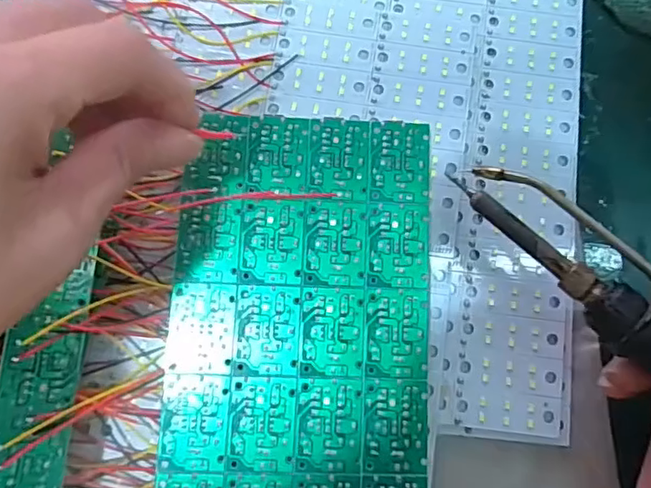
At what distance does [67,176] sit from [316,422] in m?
0.133

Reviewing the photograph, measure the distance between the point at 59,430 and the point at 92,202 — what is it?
0.107 meters

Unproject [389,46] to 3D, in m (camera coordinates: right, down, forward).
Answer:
(0.030, -0.092, 0.245)

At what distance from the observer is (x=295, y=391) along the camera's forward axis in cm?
22.3

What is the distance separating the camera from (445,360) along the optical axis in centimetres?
24.0

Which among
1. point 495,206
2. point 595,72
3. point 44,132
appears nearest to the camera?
point 44,132

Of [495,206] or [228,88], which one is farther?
[228,88]

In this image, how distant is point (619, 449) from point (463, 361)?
0.252ft

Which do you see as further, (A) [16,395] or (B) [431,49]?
(B) [431,49]

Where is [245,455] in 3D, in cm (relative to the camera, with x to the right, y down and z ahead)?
(-3.0, 7.9, 22.0)

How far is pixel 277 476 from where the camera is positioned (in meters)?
0.220

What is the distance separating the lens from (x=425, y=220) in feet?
0.743

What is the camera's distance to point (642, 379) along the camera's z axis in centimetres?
19.9

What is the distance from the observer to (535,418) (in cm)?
23.9

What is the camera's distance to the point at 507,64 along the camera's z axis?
246 mm

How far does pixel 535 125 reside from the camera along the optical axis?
0.245m

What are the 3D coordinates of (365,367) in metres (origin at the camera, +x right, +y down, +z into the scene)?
(0.016, 0.048, 0.224)

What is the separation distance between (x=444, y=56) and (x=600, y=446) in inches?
7.26

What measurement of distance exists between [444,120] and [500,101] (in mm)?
29

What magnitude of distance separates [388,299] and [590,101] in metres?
0.137

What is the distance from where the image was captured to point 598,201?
0.246 meters

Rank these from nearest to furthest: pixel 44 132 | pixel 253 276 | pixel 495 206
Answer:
pixel 44 132
pixel 495 206
pixel 253 276

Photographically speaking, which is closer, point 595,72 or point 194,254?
point 194,254
